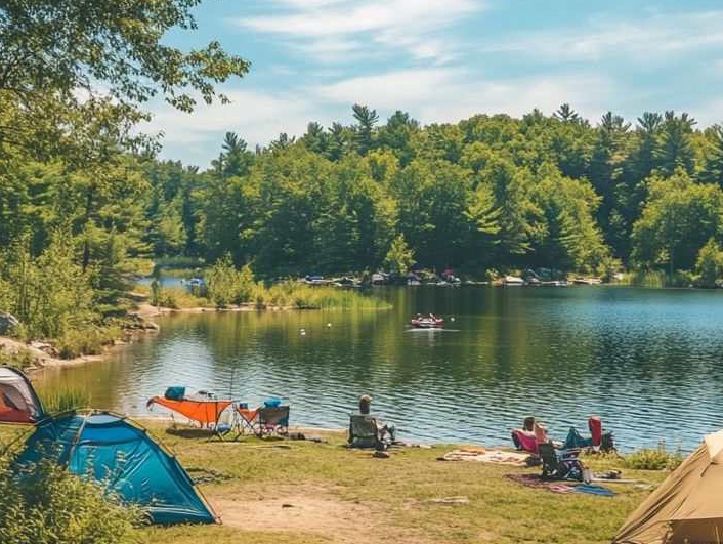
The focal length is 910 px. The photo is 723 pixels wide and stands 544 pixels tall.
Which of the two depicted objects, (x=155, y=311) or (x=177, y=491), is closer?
(x=177, y=491)

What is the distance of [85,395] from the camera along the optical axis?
26.3m

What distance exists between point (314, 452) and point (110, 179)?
736cm

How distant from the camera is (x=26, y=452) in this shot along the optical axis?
509 inches

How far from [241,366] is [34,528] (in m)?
29.7

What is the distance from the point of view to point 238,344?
4611cm

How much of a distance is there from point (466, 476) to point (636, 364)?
24816 mm

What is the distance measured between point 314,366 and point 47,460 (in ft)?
90.1

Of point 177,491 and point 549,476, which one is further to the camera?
point 549,476

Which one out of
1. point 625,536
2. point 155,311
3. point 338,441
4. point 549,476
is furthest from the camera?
point 155,311

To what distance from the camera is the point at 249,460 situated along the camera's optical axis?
17646 mm

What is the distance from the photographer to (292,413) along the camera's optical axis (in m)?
28.5

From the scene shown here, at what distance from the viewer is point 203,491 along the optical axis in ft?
48.3

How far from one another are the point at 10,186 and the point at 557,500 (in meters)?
42.9

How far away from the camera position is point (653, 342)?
4697 cm

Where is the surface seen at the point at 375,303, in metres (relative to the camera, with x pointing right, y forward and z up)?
(1.12, 70.04, -2.37)

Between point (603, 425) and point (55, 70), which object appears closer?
point (55, 70)

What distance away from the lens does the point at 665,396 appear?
3165 centimetres

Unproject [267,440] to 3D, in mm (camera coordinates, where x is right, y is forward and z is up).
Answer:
(-2027, 20775, -3676)

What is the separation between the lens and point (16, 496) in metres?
10.1

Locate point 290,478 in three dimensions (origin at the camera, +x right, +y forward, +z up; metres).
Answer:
(-1.18, 15.99, -3.49)

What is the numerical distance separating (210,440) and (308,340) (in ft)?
87.5

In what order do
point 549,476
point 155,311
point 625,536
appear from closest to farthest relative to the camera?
1. point 625,536
2. point 549,476
3. point 155,311
